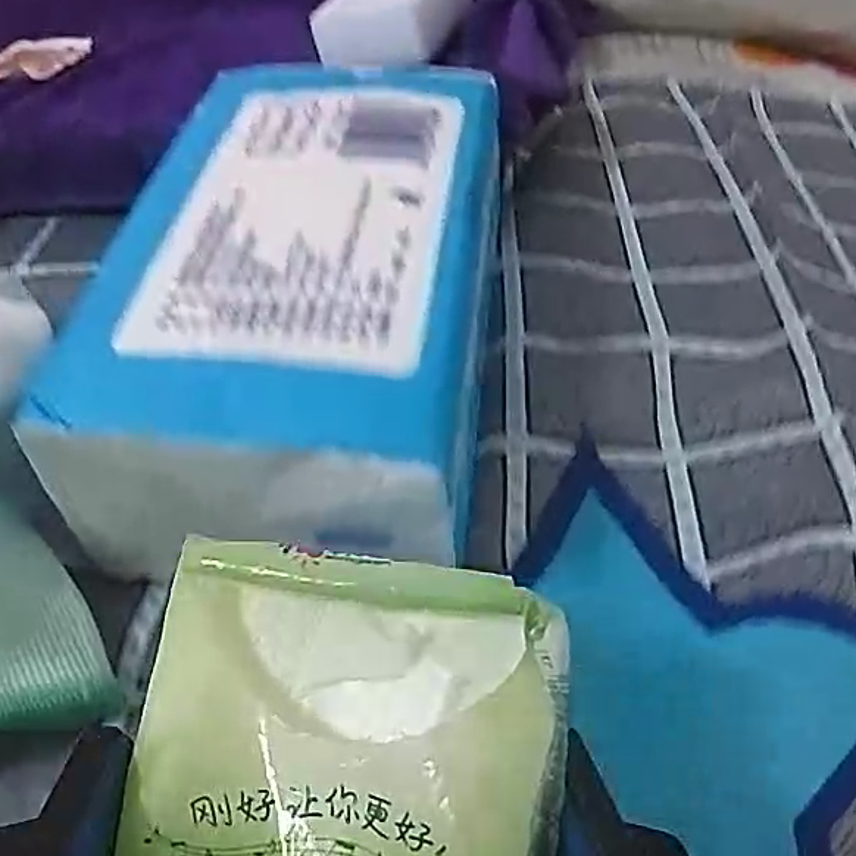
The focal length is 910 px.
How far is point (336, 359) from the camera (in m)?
0.175
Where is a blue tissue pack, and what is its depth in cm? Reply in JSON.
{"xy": [266, 356], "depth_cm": 17.7}
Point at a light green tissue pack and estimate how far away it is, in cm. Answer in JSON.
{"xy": [349, 753], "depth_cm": 10.1}
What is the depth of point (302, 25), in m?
0.406
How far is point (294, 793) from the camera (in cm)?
10.0
